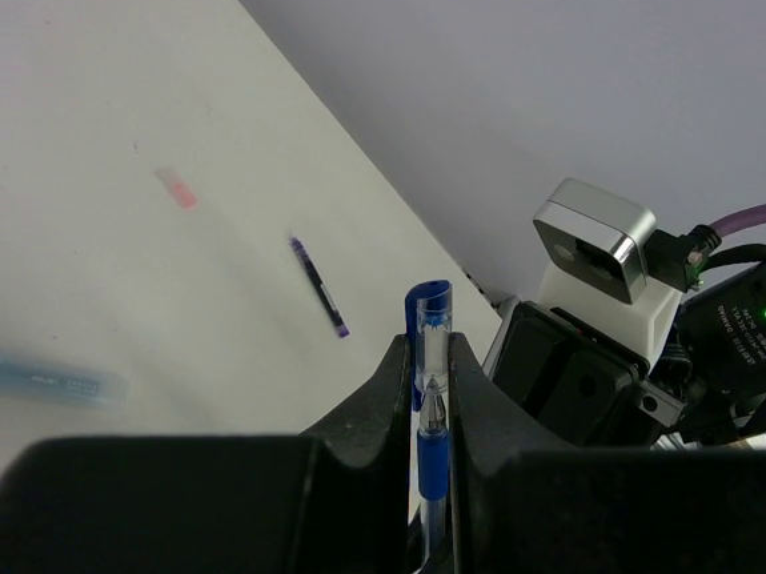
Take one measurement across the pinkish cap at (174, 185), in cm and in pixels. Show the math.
True size ~ 4.5 cm
Edge pixels: (160, 168), (192, 207)
Apparent size = sqrt((192 - 160)**2 + (207 - 168)**2) = 50 px
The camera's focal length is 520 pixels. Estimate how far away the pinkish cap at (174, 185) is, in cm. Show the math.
Depth = focal length * true size / apparent size = 520 * 4.5 / 50 = 46.8 cm
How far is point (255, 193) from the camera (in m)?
0.54
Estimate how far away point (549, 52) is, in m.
0.63
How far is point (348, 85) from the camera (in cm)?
74.1
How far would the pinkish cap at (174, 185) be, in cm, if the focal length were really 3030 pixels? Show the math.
Depth = focal length * true size / apparent size = 3030 * 4.5 / 50 = 272.7 cm
